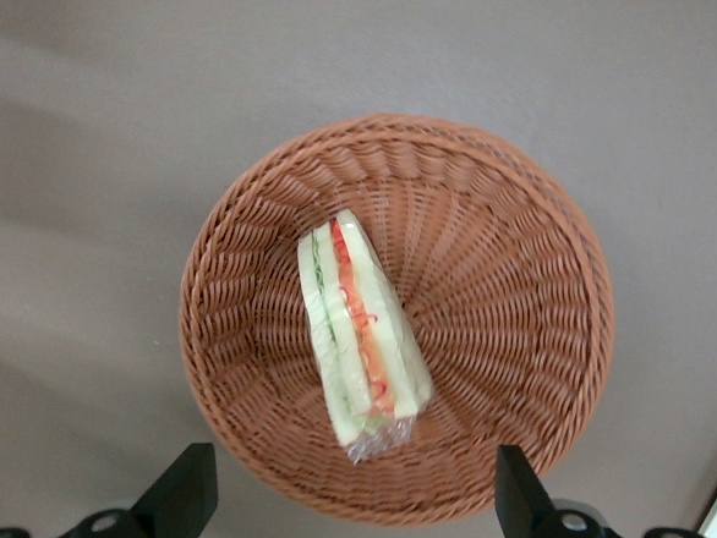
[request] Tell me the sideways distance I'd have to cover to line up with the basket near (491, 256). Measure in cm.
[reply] right by 8.4 cm
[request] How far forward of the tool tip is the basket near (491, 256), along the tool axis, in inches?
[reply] 7.7 in
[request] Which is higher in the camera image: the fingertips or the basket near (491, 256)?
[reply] the basket near (491, 256)
